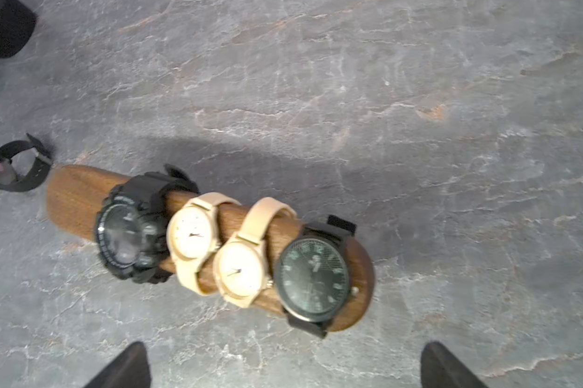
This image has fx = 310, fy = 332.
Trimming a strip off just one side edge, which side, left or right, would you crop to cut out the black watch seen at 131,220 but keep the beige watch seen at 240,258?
Left.

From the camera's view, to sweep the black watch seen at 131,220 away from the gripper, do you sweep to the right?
No.

